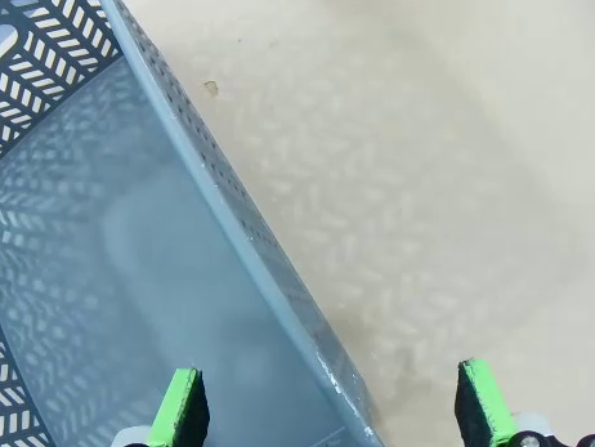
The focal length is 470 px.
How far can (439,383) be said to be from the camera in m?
0.23

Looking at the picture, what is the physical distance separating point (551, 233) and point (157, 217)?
0.23 metres

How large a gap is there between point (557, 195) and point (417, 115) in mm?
93

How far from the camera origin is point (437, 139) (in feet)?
0.83

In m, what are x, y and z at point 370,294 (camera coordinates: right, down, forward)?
(0.039, 0.038, 0.246)

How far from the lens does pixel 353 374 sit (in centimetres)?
23.2

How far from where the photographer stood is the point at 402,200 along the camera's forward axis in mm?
251

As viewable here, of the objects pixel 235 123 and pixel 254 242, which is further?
pixel 235 123

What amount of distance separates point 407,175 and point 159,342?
0.560ft

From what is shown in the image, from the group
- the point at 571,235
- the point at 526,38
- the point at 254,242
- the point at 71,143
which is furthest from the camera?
the point at 71,143

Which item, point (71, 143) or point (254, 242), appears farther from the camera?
point (71, 143)

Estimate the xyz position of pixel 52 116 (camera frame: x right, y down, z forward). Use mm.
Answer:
(-178, -77, 300)

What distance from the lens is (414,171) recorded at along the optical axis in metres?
0.25

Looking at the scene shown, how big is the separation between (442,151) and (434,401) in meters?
0.14

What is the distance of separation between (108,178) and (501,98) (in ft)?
0.81

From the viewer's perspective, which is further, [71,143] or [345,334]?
[71,143]

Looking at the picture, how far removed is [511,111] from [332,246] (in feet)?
0.43

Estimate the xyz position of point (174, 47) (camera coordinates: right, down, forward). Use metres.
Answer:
(-0.085, -0.120, 0.296)

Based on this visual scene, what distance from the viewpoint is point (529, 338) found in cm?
22.5

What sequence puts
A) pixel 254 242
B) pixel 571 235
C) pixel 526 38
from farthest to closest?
pixel 526 38, pixel 571 235, pixel 254 242

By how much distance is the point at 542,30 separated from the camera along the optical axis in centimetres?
25.2

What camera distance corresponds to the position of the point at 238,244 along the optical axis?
0.430ft

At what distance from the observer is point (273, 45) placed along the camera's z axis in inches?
11.09
